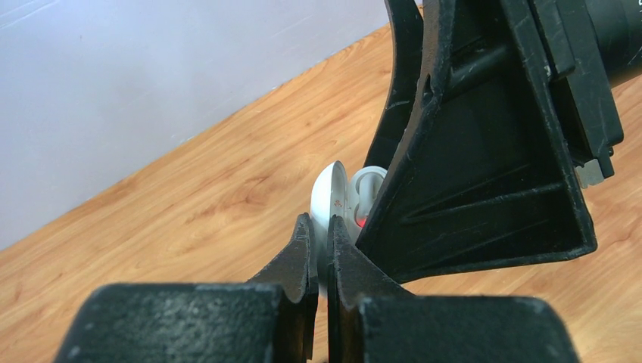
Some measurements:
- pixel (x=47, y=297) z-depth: 43 cm
